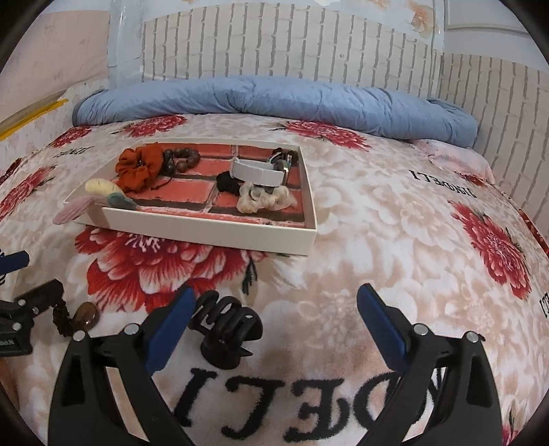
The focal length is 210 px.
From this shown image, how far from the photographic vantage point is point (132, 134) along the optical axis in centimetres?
49.3

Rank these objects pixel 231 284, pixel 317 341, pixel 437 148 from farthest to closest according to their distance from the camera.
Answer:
pixel 437 148 > pixel 231 284 > pixel 317 341

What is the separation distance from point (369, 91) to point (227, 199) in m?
0.800

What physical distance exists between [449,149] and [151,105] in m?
1.176

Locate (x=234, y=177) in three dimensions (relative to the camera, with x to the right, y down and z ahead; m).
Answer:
(-0.054, -0.062, 0.273)

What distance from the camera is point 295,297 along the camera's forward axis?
0.568 ft

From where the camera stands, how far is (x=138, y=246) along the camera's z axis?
0.633 ft

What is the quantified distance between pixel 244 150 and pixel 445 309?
0.396m

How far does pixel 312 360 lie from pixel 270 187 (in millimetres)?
198

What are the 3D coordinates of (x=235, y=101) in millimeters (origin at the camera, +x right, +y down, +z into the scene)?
(-143, -445, 657)

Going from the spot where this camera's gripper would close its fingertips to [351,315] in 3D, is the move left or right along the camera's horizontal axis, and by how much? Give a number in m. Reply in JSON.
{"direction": "right", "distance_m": 0.062}

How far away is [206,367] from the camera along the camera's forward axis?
117 mm

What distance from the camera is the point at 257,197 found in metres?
0.245

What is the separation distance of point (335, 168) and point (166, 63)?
1235mm

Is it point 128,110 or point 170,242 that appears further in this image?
point 128,110

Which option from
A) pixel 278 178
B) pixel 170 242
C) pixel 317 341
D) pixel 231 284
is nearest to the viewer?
pixel 317 341

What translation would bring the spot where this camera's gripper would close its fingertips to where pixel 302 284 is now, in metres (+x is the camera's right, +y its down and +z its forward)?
(0.023, 0.017, 0.055)

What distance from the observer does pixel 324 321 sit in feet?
0.511

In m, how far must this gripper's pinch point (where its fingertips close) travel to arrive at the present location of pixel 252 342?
0.054

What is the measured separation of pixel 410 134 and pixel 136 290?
0.903 meters

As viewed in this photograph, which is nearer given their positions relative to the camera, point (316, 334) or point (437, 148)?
point (316, 334)

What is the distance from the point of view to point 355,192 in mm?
305

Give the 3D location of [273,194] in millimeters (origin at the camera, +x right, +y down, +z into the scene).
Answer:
(-2, -36, 249)

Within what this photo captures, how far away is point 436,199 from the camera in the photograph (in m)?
0.338

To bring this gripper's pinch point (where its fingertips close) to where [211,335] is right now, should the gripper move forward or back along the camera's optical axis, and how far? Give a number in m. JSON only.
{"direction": "back", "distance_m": 0.024}

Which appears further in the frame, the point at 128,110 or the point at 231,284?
the point at 128,110

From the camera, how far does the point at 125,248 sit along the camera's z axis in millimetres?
188
